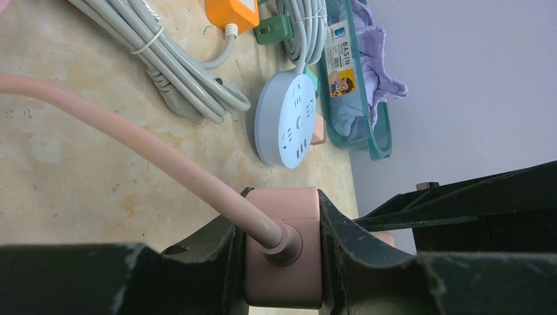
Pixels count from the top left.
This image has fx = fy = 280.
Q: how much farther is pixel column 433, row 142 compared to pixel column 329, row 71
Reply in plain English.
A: Looks like 13.9 cm.
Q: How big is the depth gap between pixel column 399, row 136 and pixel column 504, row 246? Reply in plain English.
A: Pixel column 399, row 136 is 51.4 cm farther back.
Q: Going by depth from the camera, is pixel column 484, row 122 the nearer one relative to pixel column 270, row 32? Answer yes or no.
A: No.
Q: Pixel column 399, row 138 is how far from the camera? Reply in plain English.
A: About 67.6 cm.
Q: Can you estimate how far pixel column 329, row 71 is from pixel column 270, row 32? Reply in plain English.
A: It's about 18.9 cm.
